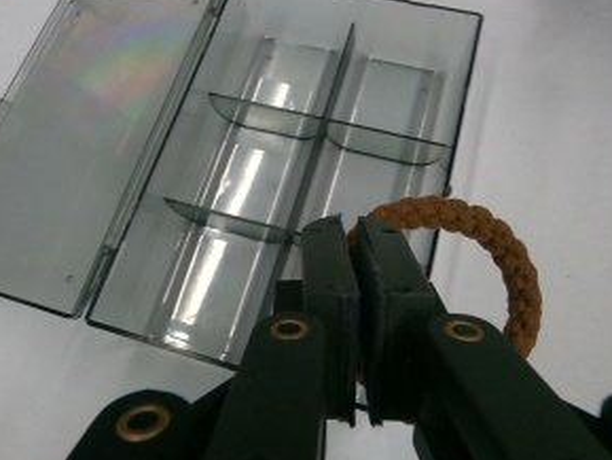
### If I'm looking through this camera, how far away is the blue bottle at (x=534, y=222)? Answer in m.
Not in view

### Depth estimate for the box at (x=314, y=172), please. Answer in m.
0.238 m

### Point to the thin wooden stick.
Not in frame

